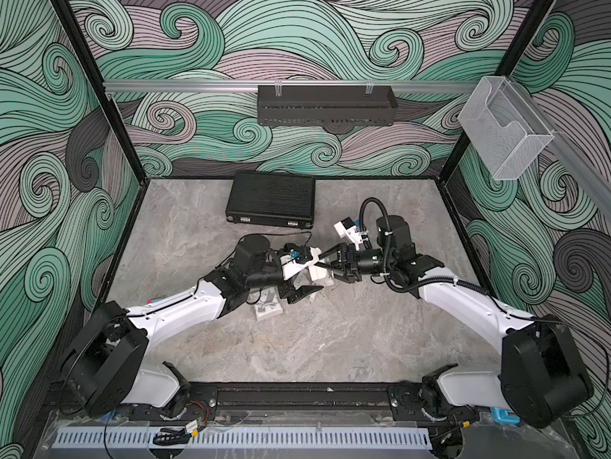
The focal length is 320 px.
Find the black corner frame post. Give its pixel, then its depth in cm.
(139, 174), 123.7 cm
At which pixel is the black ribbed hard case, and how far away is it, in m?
(297, 192), 1.150 m
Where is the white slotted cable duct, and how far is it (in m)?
(237, 438), 0.708 m
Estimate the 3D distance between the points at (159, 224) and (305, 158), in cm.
58.7
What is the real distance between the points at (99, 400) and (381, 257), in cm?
56.9
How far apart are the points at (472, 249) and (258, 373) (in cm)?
82.3
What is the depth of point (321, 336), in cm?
85.6
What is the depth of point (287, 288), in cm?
69.9
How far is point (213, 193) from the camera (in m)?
1.20
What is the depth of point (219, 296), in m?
0.59
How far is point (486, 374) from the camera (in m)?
0.54
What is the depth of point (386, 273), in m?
0.66
